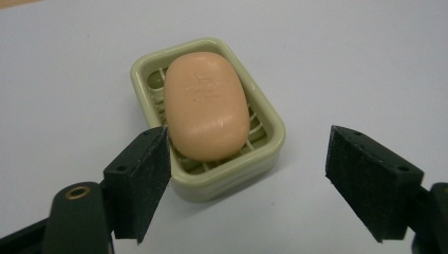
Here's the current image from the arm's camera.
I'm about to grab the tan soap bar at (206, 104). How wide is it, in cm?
5.5 cm.
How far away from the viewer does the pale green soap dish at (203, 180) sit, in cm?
13.7 cm.
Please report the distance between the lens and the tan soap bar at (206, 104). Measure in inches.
6.0 in.
